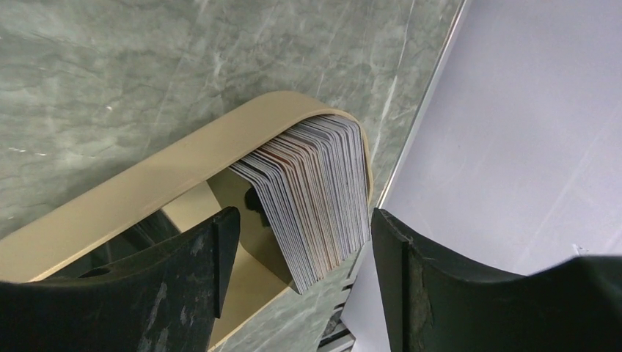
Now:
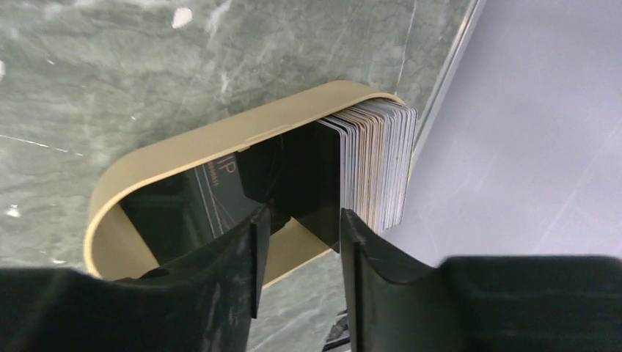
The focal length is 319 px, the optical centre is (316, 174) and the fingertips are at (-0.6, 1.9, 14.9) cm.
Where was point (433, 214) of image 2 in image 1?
[427, 202]
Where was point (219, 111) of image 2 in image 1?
[212, 99]
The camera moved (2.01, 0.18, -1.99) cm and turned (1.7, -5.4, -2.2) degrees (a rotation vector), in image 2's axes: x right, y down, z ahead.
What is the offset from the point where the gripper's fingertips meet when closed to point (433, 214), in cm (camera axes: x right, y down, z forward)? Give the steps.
Same point in image 1: (427, 202)
Lens distortion: small
Without the rotation = (427, 202) rotated by (-1.7, 5.4, 2.2) degrees = (461, 218)
Disparity in x = 461 − 433 = 28 px
Pixels from centre = 461 − 316 = 145 px
Depth = (focal length × move right − pixels from centre × move ahead) ÷ disparity = (319 × 2.01 − 145 × (-1.99)) ÷ 28 = (641.19 − (-288.55)) ÷ 28 = 929.74 ÷ 28 = 33.2 cm
Right of the camera = (x − centre x) × depth ÷ focal length = (433 − 316) × 33.2 ÷ 319 = 12.2 cm
Down from the camera = (y − centre y) × depth ÷ focal length = (214 − 174) × 33.2 ÷ 319 = 4.2 cm
Offset = (right, down, depth) − fingertips = (12.2, 4.2, 33.2) − (-0.6, 1.9, 14.9) = (12.8, 2.3, 18.3) cm
Is that point where the fingertips would close? no
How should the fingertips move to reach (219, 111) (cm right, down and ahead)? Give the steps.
Same point in image 1: (212, 99)
Lens distortion: small
Without the rotation = (212, 99) rotated by (-1.7, 5.4, 2.2) degrees = (248, 107)
Disparity in x = 248 − 219 = 29 px
Pixels from centre = 248 − 316 = -68 px
Depth = (focal length × move right − pixels from centre × move ahead) ÷ disparity = (319 × 2.01 − (-68) × (-1.99)) ÷ 29 = (641.19 − 135.32) ÷ 29 = 505.87 ÷ 29 = 17.4 cm
Right of the camera = (x − centre x) × depth ÷ focal length = (219 − 316) × 17.4 ÷ 319 = -5.3 cm
Down from the camera = (y − centre y) × depth ÷ focal length = (111 − 174) × 17.4 ÷ 319 = -3.4 cm
Offset = (right, down, depth) − fingertips = (-5.3, -3.4, 17.4) − (-0.6, 1.9, 14.9) = (-4.7, -5.3, 2.5) cm
Is that point where the fingertips would close? no
